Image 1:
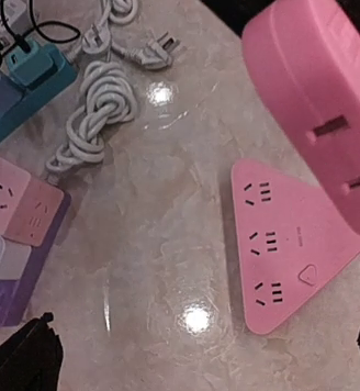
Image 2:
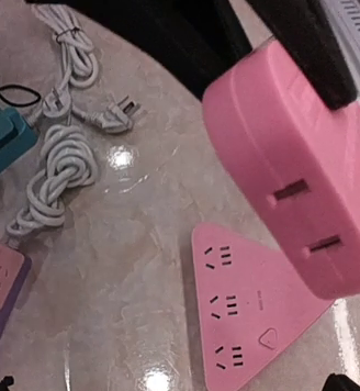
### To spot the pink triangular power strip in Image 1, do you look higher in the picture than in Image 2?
yes

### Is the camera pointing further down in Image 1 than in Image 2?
yes

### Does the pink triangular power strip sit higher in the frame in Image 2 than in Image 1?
no

